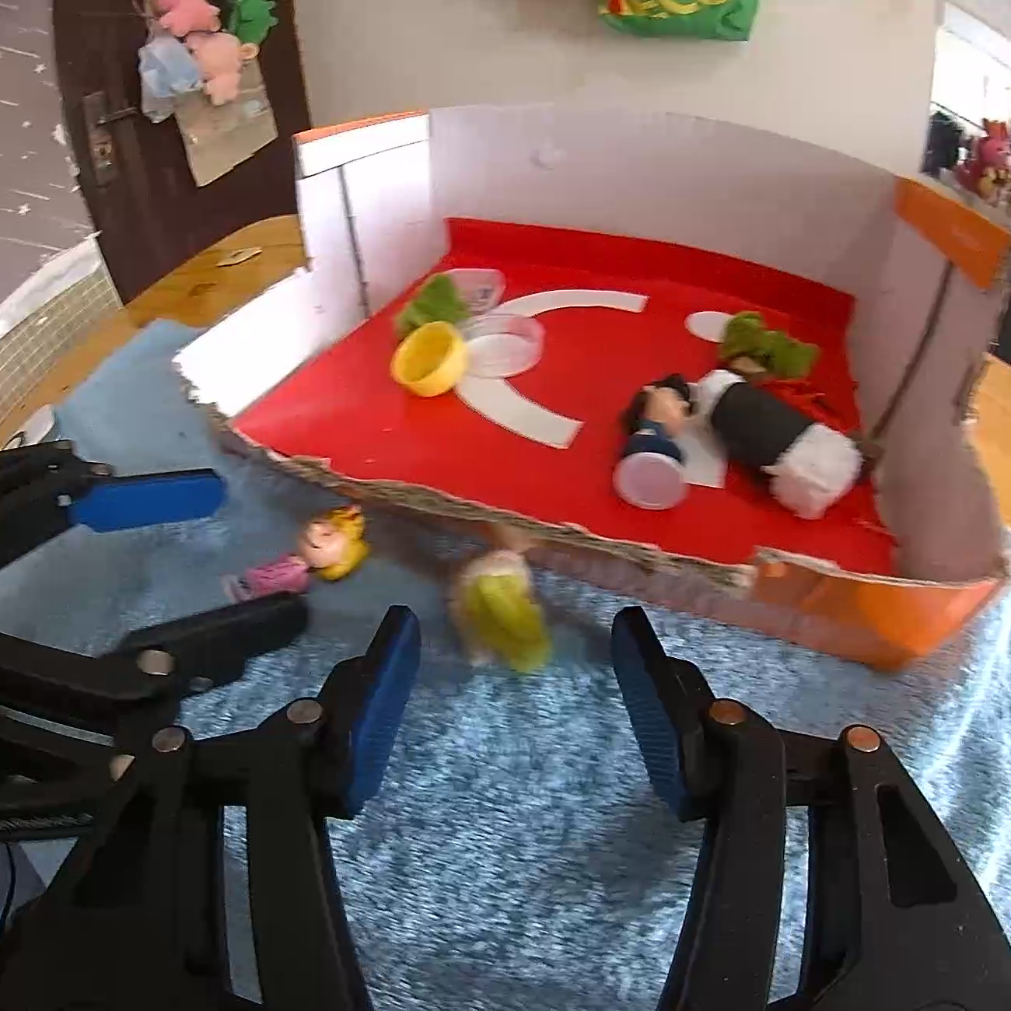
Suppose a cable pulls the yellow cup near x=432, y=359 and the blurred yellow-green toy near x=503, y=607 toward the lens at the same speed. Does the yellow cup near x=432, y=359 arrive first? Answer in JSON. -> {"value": "no"}
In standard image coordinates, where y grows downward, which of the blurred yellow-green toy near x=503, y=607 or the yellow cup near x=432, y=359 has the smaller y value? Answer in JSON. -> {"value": "the yellow cup"}
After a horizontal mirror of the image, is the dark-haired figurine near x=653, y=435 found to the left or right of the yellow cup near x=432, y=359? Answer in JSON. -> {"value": "left"}
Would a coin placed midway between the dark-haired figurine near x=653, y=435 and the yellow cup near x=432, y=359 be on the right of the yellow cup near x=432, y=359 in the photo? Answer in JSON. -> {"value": "yes"}
